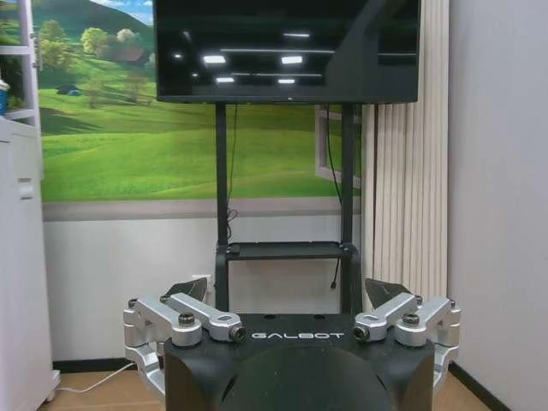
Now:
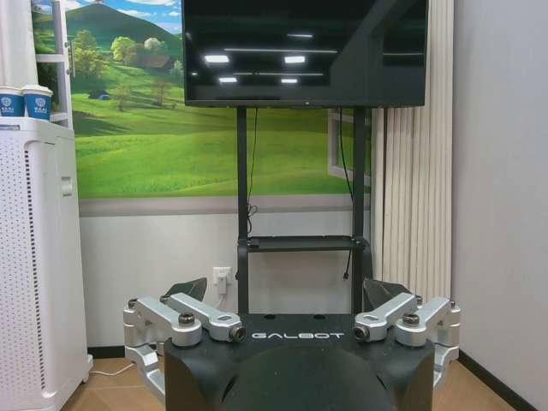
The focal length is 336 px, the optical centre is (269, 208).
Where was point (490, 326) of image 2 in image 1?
[488, 341]
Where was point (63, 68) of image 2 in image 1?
[29, 61]
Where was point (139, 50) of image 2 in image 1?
[112, 42]
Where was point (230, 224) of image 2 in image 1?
[209, 230]
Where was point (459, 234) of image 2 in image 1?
[455, 240]
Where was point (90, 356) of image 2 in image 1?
[56, 372]
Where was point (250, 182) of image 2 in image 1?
[230, 184]
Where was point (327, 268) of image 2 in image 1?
[314, 276]
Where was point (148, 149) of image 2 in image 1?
[121, 148]
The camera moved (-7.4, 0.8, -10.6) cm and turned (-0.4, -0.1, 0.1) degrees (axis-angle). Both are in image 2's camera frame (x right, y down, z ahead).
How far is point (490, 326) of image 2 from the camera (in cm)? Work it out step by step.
Same point in image 1: (488, 341)
Lens distortion: small
Corrected for the turn = (488, 341) rotated by (0.4, 0.1, -0.1) degrees = (488, 338)
Shift in y = 338 - 326 = 12 px
Pixels from centre = 338 - 208 = 130 px
Depth = (focal length × move down - pixels from centre × move ahead) / shift = (336 × 0.8 - 130 × (-10.6)) / 12 = (268.8 - (-1378)) / 12 = 1646.8 / 12 = 137.2 cm
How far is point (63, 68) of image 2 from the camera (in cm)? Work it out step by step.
Same point in image 1: (29, 61)
Lens distortion: small
Corrected for the turn = (29, 61) rotated by (0.4, 0.1, -0.1) degrees = (29, 59)
Shift in x = 29 - 63 = -34 px
Pixels from centre = 29 - 269 = -240 px
Depth = (focal length × move right - pixels from centre × move ahead) / shift = (336 × (-7.4) - (-240) × (-10.6)) / (-34) = (-2486.4 - 2544) / (-34) = -5030.4 / (-34) = 148.0 cm
